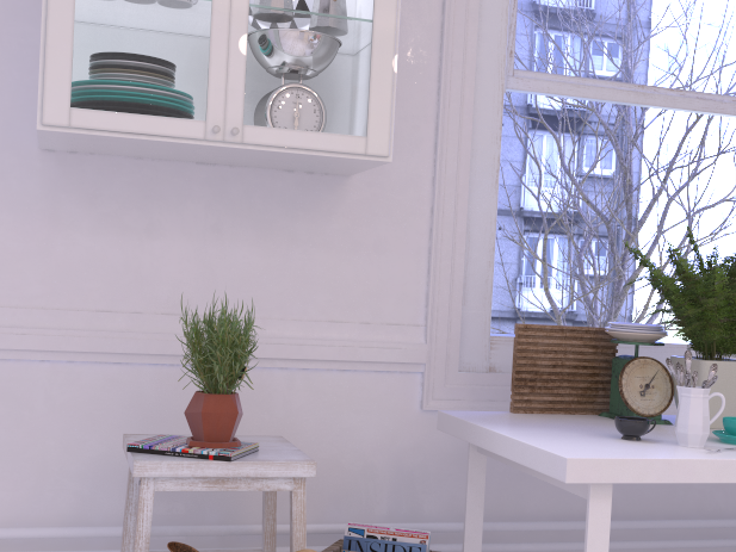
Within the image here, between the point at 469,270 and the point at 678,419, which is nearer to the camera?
the point at 678,419

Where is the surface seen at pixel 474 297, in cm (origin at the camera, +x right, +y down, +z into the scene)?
(31, 6, 310)

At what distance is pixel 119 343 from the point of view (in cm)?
276

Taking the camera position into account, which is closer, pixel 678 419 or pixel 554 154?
pixel 678 419

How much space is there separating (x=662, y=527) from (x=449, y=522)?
2.26ft

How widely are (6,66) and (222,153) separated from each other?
612 mm

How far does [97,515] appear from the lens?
2769 millimetres

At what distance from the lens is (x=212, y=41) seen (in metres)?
2.45

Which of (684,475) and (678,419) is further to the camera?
(678,419)

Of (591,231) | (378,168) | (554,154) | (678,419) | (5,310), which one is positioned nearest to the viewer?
(678,419)

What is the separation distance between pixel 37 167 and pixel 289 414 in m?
0.93

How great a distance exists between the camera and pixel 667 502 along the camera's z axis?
324 centimetres

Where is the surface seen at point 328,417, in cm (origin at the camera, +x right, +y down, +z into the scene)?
(-11, 40, 294)

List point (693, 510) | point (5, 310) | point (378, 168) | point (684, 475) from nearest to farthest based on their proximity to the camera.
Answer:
point (684, 475) → point (5, 310) → point (378, 168) → point (693, 510)

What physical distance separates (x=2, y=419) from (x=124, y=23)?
1.05 metres

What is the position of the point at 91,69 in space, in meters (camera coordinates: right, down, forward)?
(-0.61, -0.46, 2.38)

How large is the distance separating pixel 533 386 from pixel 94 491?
1187 millimetres

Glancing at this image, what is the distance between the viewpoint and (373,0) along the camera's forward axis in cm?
256

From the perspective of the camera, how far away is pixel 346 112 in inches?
100

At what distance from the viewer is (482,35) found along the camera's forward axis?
310 cm

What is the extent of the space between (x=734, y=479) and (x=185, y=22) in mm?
1557

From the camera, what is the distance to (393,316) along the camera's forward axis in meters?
2.99

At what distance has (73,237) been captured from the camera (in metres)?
2.75
